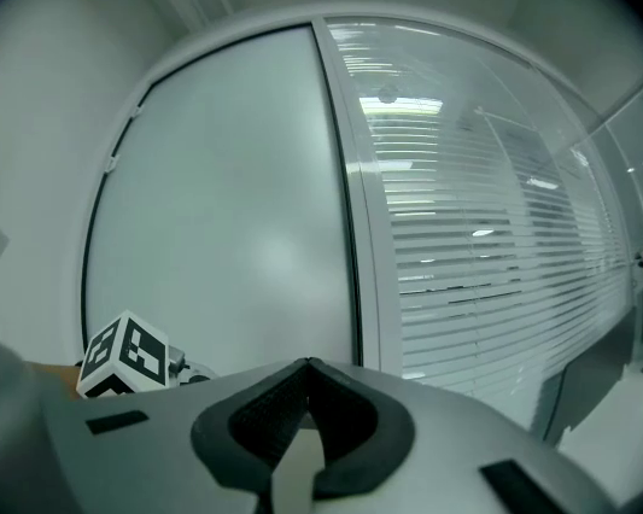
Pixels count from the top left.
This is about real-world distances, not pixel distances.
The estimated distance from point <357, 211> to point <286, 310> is 7.5 inches.
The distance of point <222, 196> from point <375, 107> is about 14.4 inches.
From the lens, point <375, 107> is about 12.7 inches away.
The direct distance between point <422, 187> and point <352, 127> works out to 6.6 inches.
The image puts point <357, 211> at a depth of 10.8 inches.
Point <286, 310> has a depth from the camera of 10.9 inches.
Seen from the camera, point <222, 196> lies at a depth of 12.8 inches.
